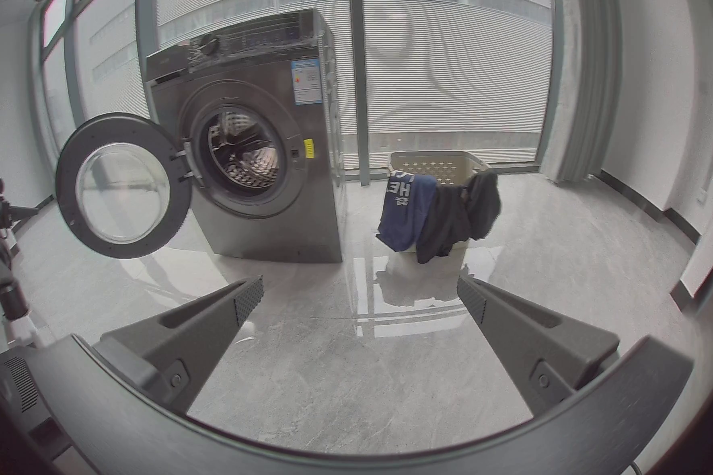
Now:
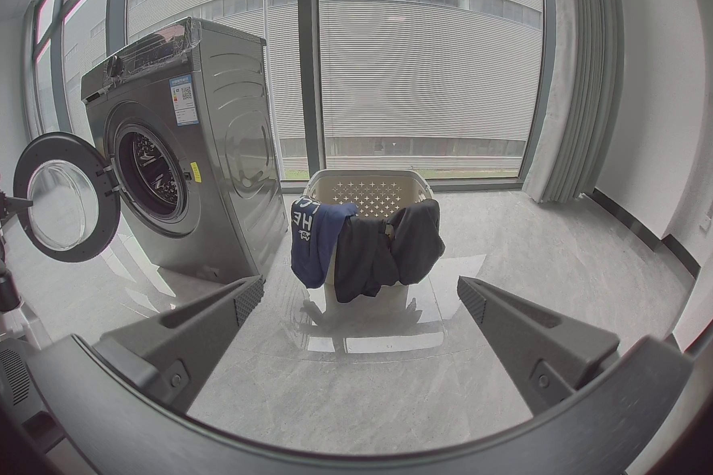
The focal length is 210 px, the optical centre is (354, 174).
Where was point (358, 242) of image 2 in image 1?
[443, 205]
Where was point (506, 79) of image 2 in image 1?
[523, 74]
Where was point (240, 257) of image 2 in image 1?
[334, 232]
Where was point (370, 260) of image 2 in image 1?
[451, 220]
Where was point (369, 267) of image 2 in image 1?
[449, 226]
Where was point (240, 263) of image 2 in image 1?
[331, 238]
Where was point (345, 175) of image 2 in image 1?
[411, 155]
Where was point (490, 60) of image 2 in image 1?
[509, 58]
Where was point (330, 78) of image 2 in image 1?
[375, 74]
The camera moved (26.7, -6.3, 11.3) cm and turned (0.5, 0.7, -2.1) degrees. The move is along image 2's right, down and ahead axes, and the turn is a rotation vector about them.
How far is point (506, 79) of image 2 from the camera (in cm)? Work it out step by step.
In image 1: (523, 74)
Lens distortion: too large to triangulate
Depth ≈ 107.3 cm
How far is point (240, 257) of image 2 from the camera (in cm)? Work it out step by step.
In image 1: (334, 232)
Lens distortion: too large to triangulate
Depth ≈ 58.1 cm
